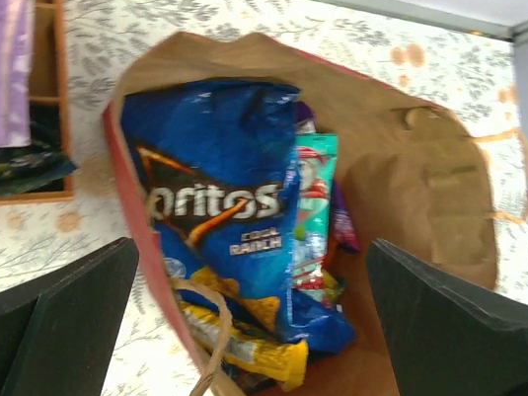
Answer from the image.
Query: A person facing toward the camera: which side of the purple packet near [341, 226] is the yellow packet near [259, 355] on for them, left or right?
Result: right
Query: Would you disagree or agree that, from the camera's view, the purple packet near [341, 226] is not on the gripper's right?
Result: disagree
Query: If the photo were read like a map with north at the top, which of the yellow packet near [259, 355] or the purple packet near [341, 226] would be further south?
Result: the yellow packet
